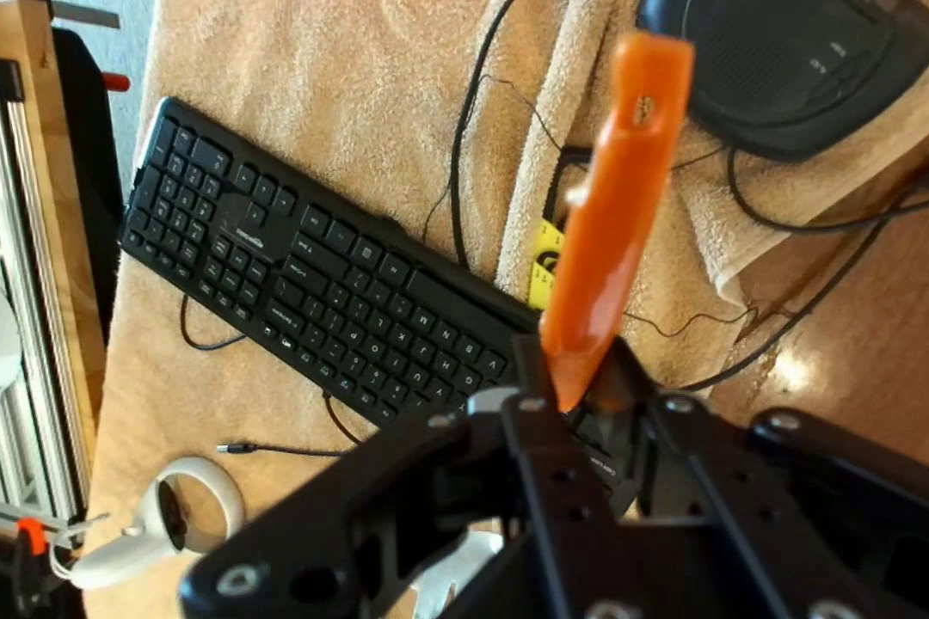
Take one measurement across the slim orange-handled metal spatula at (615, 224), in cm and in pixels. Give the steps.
Real size ≈ 1.8 cm
Endpoints: (568, 210), (649, 235)
Size in pixels = sqrt((649 - 568)^2 + (235 - 210)^2) = 85 px
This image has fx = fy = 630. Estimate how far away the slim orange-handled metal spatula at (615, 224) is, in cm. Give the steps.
Depth = focal length * real size / size in pixels = 630 * 1.8 / 85 = 13.3 cm
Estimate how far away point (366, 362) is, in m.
0.457
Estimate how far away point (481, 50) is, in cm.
40.2
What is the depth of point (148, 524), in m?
0.549
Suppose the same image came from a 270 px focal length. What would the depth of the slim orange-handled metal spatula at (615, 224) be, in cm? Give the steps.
Depth = focal length * real size / size in pixels = 270 * 1.8 / 85 = 5.7 cm
